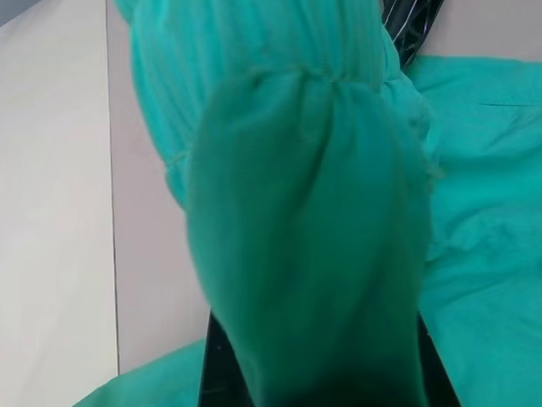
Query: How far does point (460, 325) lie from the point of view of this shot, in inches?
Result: ~7.3 in
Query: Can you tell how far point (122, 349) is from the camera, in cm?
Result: ~24.8 cm
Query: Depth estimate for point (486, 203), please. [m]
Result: ~0.207 m
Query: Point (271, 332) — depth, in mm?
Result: ~67 mm
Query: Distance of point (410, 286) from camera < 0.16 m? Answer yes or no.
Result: yes
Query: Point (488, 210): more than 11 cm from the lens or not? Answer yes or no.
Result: yes
